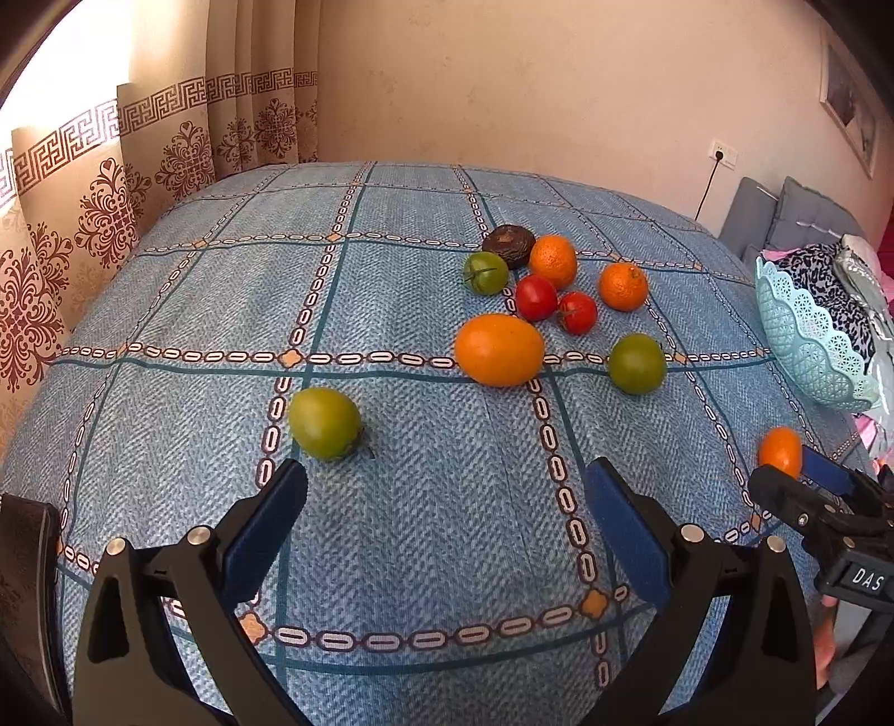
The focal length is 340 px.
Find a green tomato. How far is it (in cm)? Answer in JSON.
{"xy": [485, 273], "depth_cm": 21.1}
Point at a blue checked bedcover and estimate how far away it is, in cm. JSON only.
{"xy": [439, 573], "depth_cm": 11.1}
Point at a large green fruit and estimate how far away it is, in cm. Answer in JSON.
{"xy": [637, 366], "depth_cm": 16.4}
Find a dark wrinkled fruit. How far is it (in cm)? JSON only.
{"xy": [510, 240], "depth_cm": 24.2}
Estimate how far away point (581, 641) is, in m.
0.090
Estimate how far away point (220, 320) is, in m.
0.177
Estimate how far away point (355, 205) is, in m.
0.293
